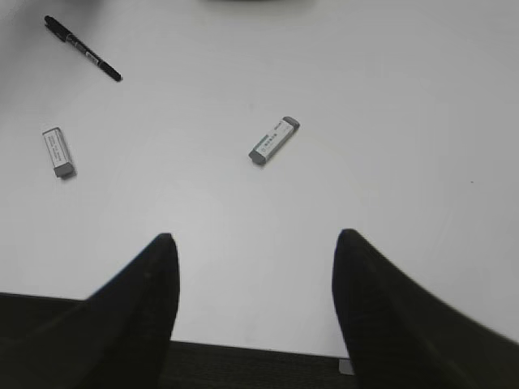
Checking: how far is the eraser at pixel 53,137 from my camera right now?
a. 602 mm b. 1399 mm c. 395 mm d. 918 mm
c
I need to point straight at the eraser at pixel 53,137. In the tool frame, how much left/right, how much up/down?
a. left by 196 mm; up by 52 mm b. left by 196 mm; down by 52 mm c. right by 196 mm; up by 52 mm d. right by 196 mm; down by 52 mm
b
